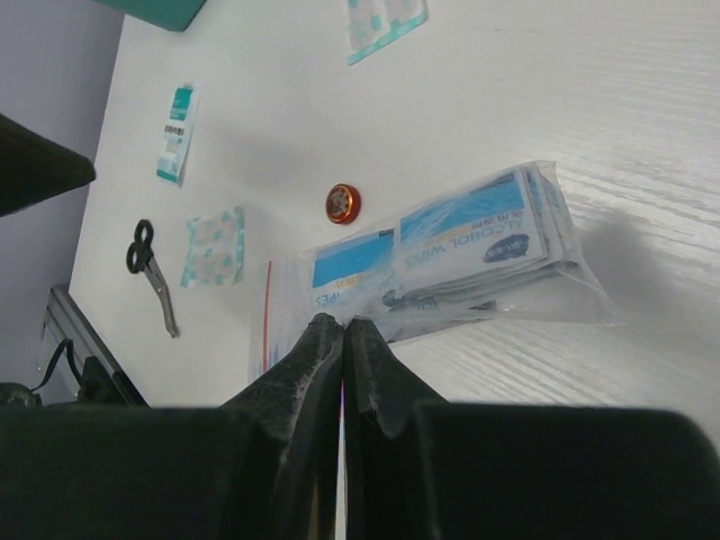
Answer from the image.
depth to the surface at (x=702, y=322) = 18.7cm
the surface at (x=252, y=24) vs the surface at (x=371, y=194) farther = the surface at (x=252, y=24)
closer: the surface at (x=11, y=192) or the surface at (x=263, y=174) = the surface at (x=11, y=192)
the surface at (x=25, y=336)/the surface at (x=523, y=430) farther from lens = the surface at (x=25, y=336)
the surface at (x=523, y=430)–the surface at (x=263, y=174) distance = 36.8cm
